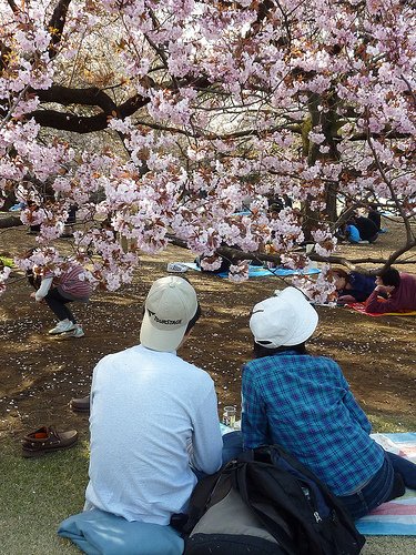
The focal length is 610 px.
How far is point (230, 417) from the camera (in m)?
3.47
